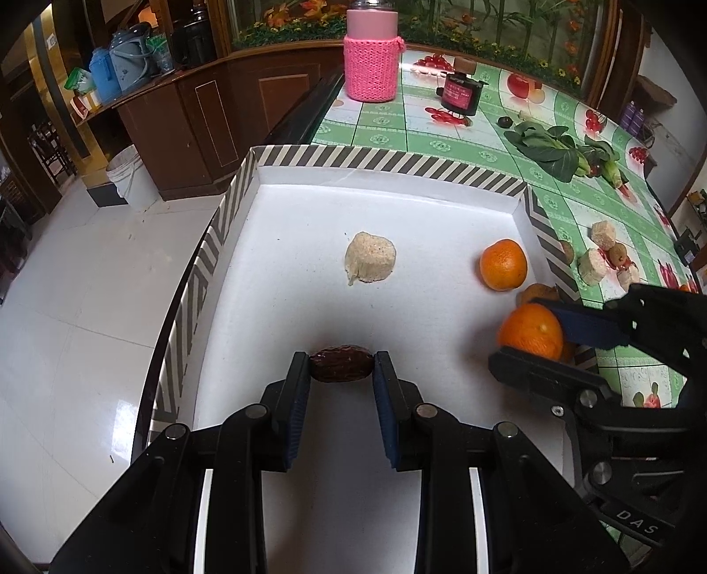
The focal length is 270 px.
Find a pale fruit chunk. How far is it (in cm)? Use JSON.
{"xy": [369, 260], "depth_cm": 14.8}
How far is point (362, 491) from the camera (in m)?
0.104
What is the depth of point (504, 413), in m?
0.121
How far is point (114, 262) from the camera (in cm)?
114.5
